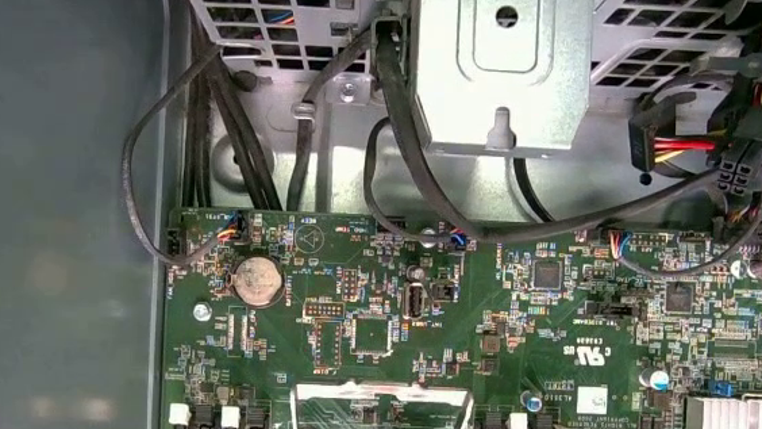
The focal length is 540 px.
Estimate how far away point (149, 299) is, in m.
0.218
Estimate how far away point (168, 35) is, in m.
0.219
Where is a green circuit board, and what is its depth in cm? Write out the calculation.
Pixel: (542, 321)
Edge pixels: (162, 397), (684, 401)
Size in the image = sqrt((684 - 162)**2 + (401 - 397)**2) = 522 px
Real size ~ 22.5 cm
Depth = focal length * real size / size in the image = 540 * 22.5 / 522 = 23.3 cm
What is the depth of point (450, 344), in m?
0.229
